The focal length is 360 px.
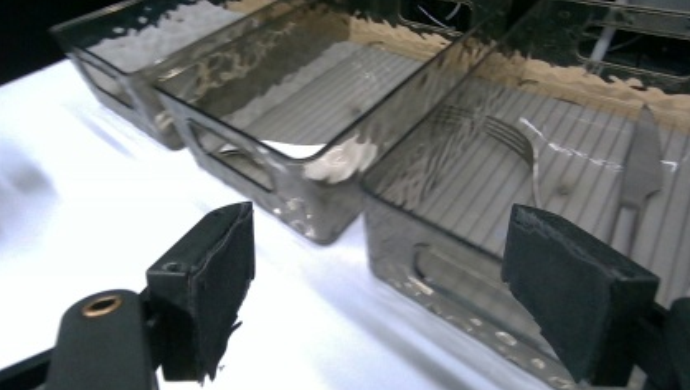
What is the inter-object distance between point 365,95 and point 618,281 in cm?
30.7

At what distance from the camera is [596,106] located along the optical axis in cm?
30.6

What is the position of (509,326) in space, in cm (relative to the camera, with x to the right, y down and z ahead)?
(7.2, 5.7, 15.6)

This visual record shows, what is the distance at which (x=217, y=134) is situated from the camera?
0.737 ft

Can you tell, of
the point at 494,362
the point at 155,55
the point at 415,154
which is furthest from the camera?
the point at 155,55

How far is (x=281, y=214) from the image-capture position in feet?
0.789

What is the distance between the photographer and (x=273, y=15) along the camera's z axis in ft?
1.100

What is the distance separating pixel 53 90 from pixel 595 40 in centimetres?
56.3

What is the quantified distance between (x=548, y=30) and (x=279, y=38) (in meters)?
0.239

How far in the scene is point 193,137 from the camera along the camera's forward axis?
0.258 meters

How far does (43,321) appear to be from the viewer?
0.219 meters

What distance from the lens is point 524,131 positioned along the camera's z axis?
29.3 cm

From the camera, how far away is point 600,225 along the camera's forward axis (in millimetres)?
227

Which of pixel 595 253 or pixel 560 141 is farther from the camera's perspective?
pixel 560 141

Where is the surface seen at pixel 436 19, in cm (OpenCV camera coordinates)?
(9.2, -17.7, 36.2)

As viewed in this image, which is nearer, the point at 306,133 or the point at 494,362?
the point at 494,362

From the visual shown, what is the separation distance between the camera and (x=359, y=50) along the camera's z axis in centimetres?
40.9

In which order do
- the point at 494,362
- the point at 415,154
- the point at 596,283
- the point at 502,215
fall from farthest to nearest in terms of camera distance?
the point at 502,215 → the point at 415,154 → the point at 494,362 → the point at 596,283

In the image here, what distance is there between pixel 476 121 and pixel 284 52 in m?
0.192

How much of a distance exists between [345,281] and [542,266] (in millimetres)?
144

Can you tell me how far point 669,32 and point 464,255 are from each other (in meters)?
0.263

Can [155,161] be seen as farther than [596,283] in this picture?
Yes

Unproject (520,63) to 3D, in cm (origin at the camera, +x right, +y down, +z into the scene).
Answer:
(15.3, -11.4, 31.2)
